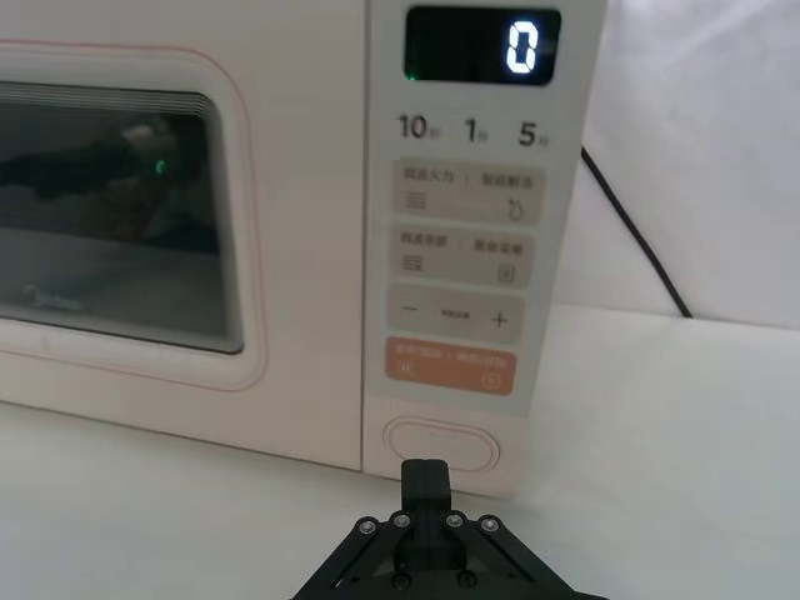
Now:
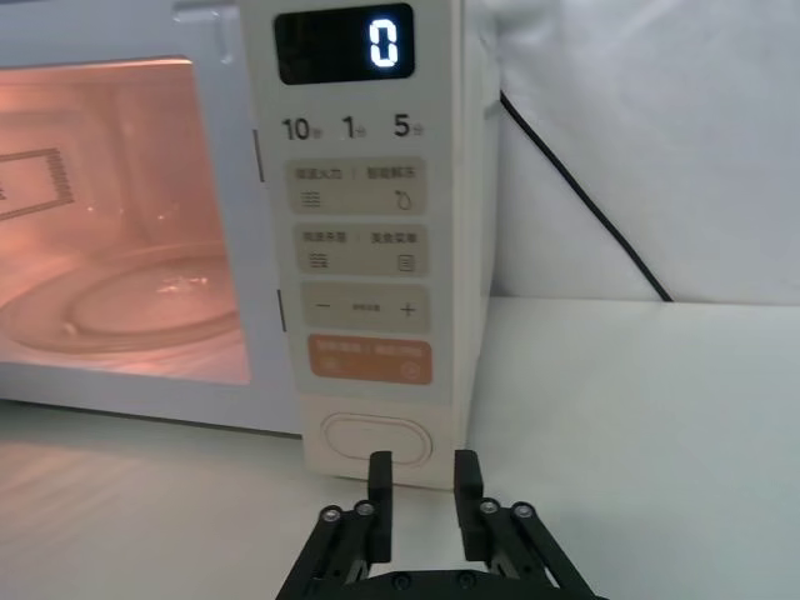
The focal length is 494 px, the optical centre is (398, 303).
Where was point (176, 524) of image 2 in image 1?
[226, 518]
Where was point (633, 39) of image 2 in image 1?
[690, 55]
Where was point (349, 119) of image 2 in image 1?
[472, 122]
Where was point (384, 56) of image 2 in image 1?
[520, 61]
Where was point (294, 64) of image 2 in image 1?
[423, 59]
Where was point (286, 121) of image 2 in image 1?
[403, 117]
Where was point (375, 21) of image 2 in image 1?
[517, 24]
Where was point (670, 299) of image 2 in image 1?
[690, 314]
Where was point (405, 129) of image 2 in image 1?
[530, 139]
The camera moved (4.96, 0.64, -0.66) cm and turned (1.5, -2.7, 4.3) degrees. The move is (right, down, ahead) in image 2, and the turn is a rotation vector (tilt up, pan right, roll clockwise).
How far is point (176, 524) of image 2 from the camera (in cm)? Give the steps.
In image 1: (226, 518)
Lens distortion: small
With the camera's turn undone = (226, 518) rotated by (-1.5, 2.7, -4.3) degrees = (267, 542)
Parallax in x = 267 − 176 = 91 px
Pixels from centre = 267 − 398 = -131 px
Depth = (focal length × move right − pixels from centre × move ahead) ÷ parallax = (494 × 4.96 − (-131) × (-0.66)) ÷ 91 = (2450.24 − 86.46) ÷ 91 = 2363.78 ÷ 91 = 26.0 cm
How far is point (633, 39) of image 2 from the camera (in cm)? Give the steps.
In image 1: (690, 55)
Lens distortion: small
With the camera's turn undone = (690, 55) rotated by (-1.5, 2.7, -4.3) degrees = (699, 42)
Parallax in x = 699 − 633 = 66 px
Pixels from centre = 699 − 398 = 301 px
Depth = (focal length × move right − pixels from centre × move ahead) ÷ parallax = (494 × 4.96 − 301 × (-0.66)) ÷ 66 = (2450.24 − (-198.66)) ÷ 66 = 2648.9 ÷ 66 = 40.1 cm
